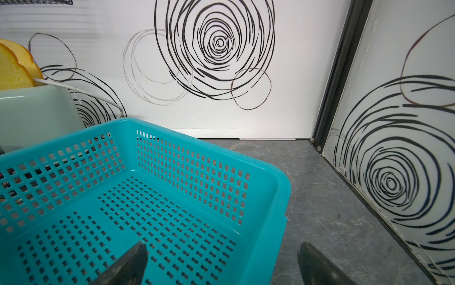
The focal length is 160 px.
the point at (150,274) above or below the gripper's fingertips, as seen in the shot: Below
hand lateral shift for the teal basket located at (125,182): Left 20.1cm
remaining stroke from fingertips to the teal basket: 19.2cm
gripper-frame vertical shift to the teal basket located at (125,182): Down 12.6cm
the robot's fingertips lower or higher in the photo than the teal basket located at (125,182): Lower
